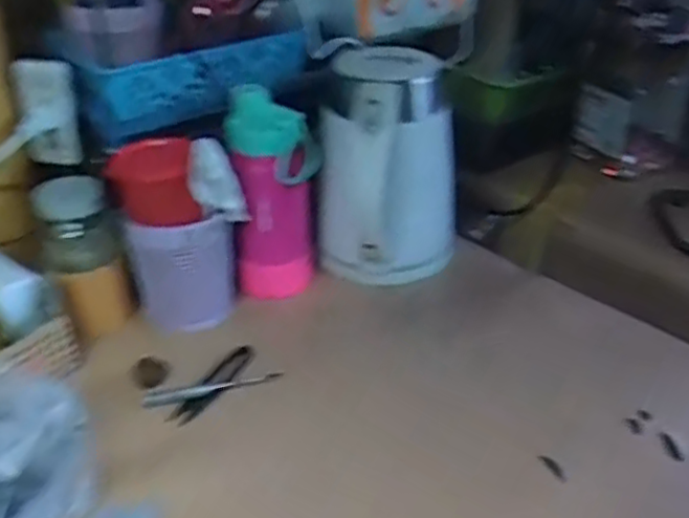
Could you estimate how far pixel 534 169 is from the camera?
3.453 feet

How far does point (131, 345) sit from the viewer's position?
2.328 ft

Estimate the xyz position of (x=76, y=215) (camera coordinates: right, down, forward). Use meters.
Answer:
(-0.241, -0.039, 0.662)

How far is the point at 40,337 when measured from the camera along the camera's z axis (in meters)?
0.631

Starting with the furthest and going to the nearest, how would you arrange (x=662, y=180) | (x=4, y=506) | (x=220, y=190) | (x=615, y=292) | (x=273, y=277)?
(x=662, y=180) > (x=615, y=292) > (x=273, y=277) > (x=220, y=190) > (x=4, y=506)

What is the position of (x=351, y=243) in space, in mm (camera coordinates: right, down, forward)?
(7, -16, 753)

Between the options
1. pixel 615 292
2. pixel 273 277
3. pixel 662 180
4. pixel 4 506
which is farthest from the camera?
pixel 662 180

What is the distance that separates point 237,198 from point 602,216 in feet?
1.624

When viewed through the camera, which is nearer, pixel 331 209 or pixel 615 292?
pixel 331 209

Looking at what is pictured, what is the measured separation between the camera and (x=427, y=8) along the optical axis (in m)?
0.871

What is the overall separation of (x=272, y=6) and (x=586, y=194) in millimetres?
501

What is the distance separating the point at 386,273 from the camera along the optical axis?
763 millimetres

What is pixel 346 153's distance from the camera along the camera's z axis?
2.211 ft

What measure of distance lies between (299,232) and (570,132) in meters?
0.504

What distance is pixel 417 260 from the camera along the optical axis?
0.750 meters

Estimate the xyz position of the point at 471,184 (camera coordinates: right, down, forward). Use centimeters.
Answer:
(17.9, -10.5, 103.3)

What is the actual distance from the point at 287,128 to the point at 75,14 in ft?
0.724

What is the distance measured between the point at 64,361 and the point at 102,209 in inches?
5.46

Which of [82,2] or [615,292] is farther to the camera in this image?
[615,292]

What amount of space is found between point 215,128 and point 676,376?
46.8 centimetres

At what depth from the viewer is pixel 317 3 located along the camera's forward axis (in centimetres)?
72.2

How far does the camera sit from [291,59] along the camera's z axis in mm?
733

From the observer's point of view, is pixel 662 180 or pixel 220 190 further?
pixel 662 180
